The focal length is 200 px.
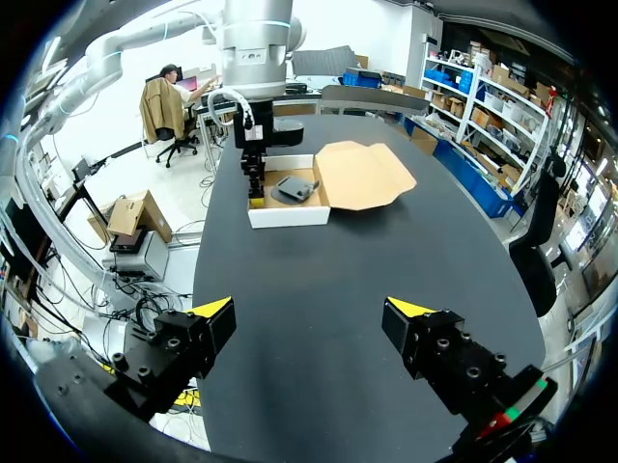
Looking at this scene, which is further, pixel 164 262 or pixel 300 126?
pixel 164 262

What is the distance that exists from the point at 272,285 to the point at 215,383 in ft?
0.559

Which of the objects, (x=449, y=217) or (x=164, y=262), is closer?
(x=449, y=217)

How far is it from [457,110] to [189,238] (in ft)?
11.563

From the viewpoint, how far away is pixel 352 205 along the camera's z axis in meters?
0.340

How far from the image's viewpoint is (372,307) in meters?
0.271

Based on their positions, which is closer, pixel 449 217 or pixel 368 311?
pixel 368 311

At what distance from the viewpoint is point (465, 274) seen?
0.305 m

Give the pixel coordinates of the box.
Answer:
(287, 204)

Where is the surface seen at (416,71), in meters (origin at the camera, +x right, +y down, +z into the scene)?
(1.832, -2.780, 2.338)

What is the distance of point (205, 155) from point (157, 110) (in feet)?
2.811

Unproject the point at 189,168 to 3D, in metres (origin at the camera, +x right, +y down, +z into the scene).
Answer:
(-1.353, -0.709, 1.899)

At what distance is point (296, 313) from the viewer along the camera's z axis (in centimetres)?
26.3

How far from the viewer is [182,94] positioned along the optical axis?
145.9cm

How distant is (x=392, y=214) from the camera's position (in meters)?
0.402

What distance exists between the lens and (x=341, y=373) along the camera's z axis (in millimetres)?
208

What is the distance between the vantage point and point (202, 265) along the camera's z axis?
304mm

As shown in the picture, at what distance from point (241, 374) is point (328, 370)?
11.1 cm
